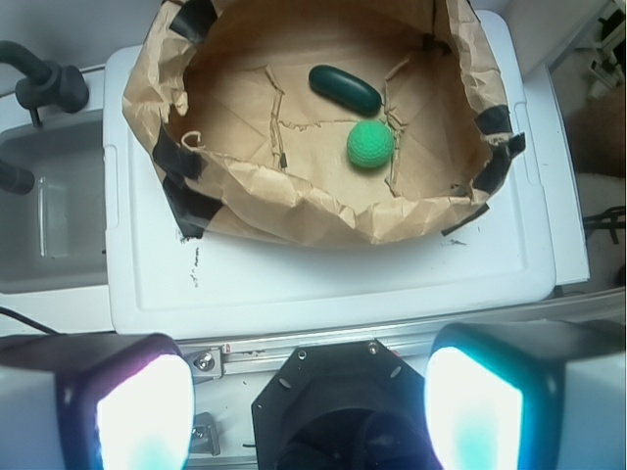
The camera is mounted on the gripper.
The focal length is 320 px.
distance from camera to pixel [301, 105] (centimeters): 34.0
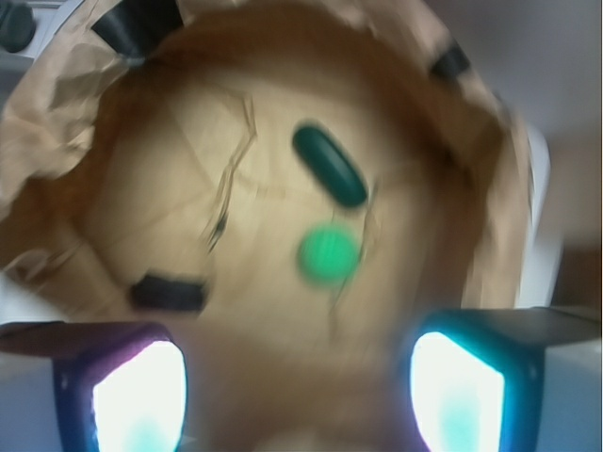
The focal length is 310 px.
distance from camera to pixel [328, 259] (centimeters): 26.4
